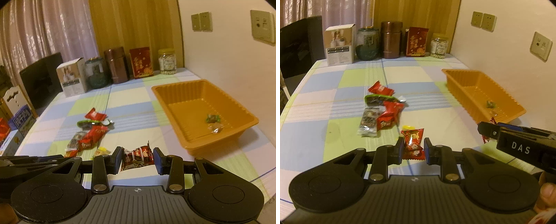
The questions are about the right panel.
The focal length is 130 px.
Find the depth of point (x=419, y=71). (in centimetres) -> Roughly 53.8 cm from the viewpoint.
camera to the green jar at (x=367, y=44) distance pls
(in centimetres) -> It's 52.5 cm away.
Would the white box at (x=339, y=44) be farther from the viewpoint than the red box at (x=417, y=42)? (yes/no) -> No.
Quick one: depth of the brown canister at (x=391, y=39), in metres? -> Roughly 0.557 m from the viewpoint.
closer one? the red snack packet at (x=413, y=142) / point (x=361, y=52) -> The red snack packet at (x=413, y=142), by the look of it.
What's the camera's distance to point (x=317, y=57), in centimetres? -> About 61.0 cm.
